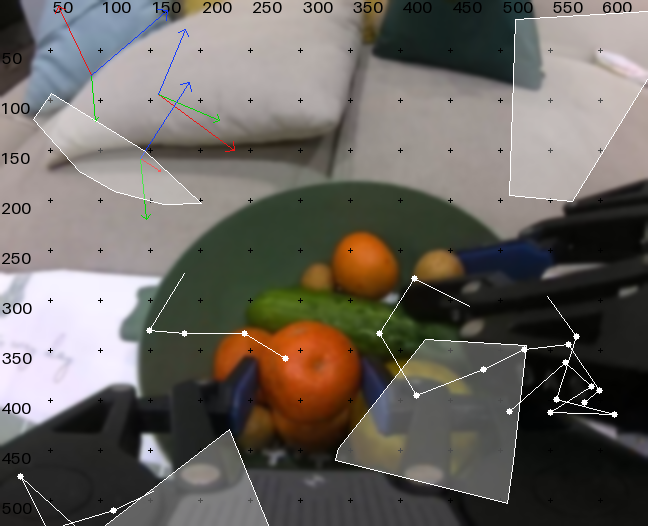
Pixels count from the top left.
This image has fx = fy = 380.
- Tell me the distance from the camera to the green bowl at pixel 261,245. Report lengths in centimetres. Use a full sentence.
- The estimated depth of the green bowl at pixel 261,245 from the camera is 23.0 cm.
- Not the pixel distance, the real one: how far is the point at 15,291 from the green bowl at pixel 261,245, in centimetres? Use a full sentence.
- The actual distance between the point at 15,291 and the green bowl at pixel 261,245 is close to 30.5 cm.
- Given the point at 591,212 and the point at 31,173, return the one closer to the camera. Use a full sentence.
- Looking at the point at 591,212 and the point at 31,173, what sits nearer the lens is the point at 591,212.
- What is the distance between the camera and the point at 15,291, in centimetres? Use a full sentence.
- Measured from the camera, the point at 15,291 is 30.8 cm away.
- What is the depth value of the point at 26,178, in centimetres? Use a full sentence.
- The camera depth at the point at 26,178 is 46.5 cm.
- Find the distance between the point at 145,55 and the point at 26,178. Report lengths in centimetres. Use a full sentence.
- The straight-line distance between the point at 145,55 and the point at 26,178 is 27.5 cm.
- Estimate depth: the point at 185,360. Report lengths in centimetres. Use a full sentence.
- The camera is separated from the point at 185,360 by 18.7 cm.
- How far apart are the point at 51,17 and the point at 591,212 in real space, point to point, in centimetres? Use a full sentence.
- The actual distance between the point at 51,17 and the point at 591,212 is close to 112.2 cm.
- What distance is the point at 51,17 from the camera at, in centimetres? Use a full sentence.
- The point at 51,17 lies at roughly 62.4 cm from the camera.
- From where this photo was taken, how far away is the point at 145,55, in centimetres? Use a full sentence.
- The point at 145,55 lies at roughly 44.1 cm from the camera.
